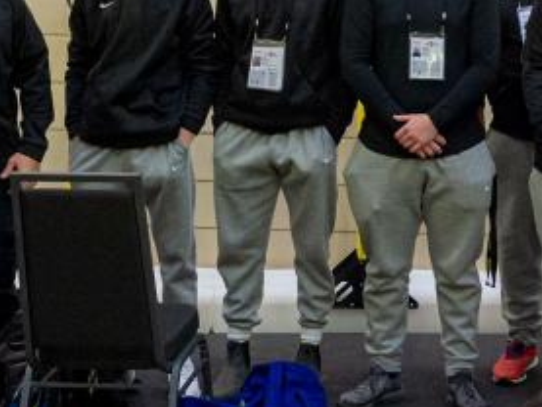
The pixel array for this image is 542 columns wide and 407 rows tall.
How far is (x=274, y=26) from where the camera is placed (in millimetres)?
3779

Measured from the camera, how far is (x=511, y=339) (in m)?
4.03

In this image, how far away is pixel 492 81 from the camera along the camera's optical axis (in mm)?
3535

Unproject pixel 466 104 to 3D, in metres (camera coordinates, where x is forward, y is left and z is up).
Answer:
(3.52, -0.55, 0.28)

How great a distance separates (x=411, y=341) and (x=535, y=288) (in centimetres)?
70

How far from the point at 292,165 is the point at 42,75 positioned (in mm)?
796

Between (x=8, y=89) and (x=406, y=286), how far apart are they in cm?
131

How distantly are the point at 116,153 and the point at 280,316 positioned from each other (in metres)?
1.11

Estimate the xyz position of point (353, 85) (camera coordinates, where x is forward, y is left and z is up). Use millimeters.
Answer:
(3633, -238, 342)

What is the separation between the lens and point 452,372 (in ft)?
12.3

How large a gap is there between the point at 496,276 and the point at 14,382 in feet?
6.22

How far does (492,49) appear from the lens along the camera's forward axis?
3542 mm

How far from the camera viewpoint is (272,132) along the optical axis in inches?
151

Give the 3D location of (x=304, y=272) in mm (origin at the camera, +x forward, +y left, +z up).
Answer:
(4030, -111, -219)

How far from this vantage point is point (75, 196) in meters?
3.10

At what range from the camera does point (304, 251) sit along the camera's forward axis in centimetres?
400

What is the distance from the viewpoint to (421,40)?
356cm

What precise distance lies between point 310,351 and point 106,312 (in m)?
1.06
